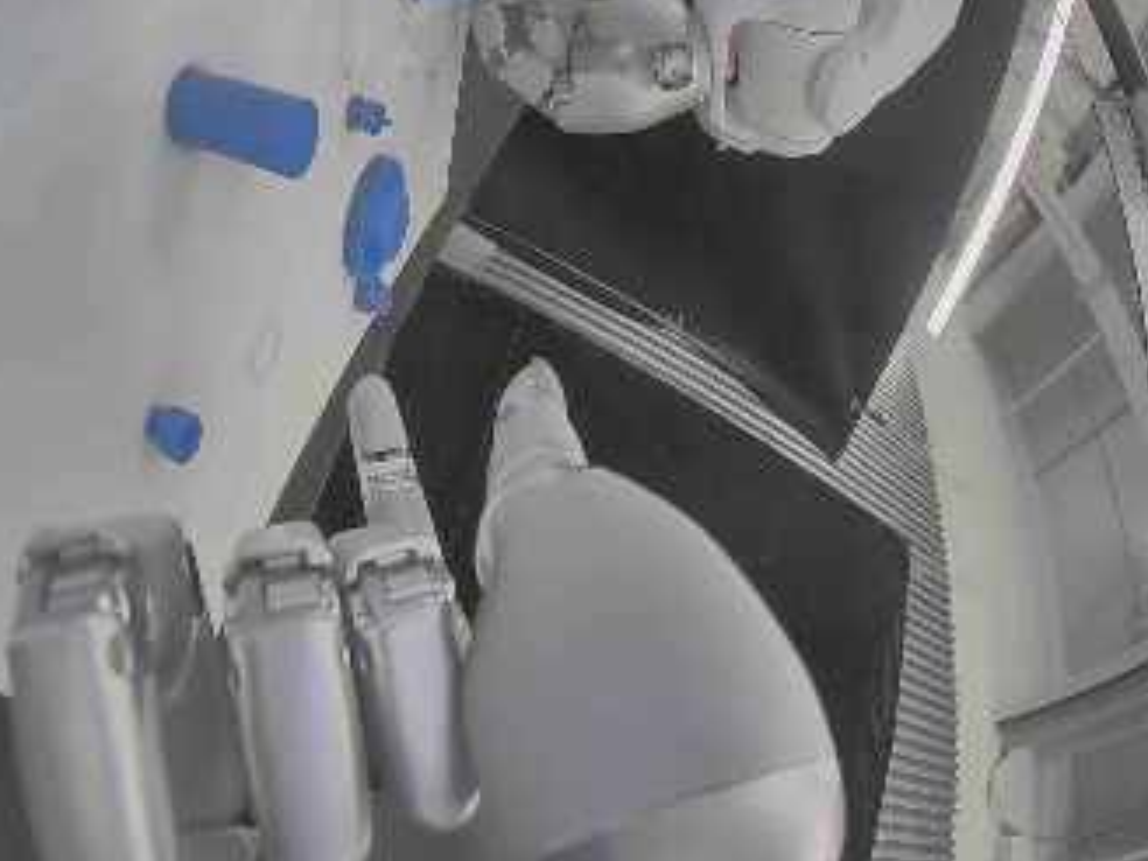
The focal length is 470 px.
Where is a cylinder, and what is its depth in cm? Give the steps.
Location: (271, 131)
Edges: (231, 157), (252, 86)
Size in the image = √((252 − 231)² + (157 − 86)²) = 74 px
Actual size ≈ 1.5 cm
Depth = focal length × actual size ÷ size in the image = 470 × 1.5 ÷ 74 = 9.5 cm
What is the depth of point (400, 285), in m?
0.391
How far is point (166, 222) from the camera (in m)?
0.103
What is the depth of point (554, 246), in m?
1.136
